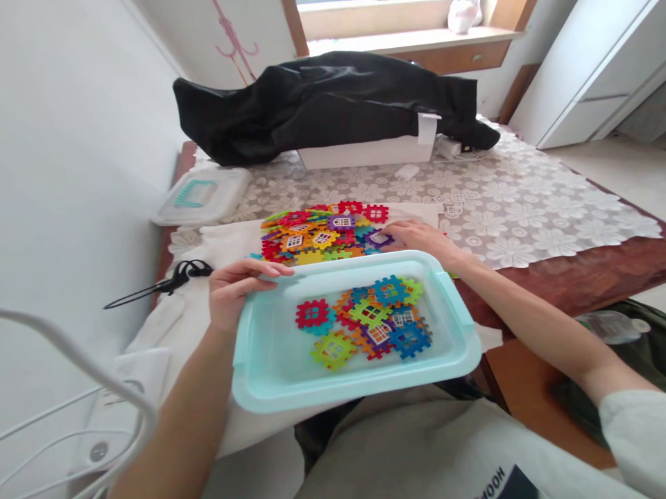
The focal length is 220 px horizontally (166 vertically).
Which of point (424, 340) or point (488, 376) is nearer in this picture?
point (424, 340)

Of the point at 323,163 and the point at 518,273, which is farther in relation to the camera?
the point at 323,163

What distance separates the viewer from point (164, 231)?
58.8 cm

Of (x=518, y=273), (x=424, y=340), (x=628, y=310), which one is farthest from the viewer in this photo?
(x=628, y=310)

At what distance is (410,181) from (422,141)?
0.116 m

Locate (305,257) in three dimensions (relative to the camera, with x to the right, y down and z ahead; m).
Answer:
(-0.045, 0.019, 0.404)

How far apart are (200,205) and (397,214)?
1.552ft

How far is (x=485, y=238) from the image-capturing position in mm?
392

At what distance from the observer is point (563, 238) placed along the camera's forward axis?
0.359 m

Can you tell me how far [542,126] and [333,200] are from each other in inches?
86.62

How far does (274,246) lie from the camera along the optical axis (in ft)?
1.473

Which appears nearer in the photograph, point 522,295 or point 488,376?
point 522,295

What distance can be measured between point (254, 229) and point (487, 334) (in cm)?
48.0

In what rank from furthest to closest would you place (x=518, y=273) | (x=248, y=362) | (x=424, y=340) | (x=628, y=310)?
(x=628, y=310)
(x=518, y=273)
(x=424, y=340)
(x=248, y=362)

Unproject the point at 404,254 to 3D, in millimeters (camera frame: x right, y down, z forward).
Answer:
(91, 9, 270)

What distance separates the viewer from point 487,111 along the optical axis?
1.728 m

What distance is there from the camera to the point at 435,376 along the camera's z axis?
0.190 metres

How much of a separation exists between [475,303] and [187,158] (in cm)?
91.0

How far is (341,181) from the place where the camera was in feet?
1.865

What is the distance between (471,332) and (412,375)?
0.261ft

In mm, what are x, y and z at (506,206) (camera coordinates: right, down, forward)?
(391, -131, 429)

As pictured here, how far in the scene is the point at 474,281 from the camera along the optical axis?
289 mm

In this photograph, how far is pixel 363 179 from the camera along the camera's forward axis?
558 mm
